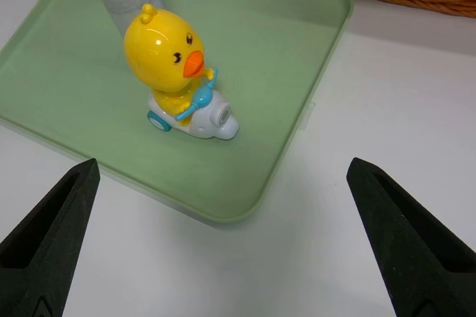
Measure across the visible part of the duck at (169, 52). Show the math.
Physical size ≈ 5.3 cm
Edge pixels: (137, 78), (197, 32)
Size in pixels = sqrt((197 - 137)^2 + (78 - 32)^2) = 76 px
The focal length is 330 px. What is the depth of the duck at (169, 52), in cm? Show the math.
Distance = focal length * physical size / size in pixels = 330 * 5.3 / 76 = 23.0 cm
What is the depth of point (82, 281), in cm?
29.0
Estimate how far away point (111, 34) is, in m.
0.39
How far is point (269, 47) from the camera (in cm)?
32.7
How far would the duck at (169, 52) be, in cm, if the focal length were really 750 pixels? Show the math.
Distance = focal length * physical size / size in pixels = 750 * 5.3 / 76 = 52.3 cm
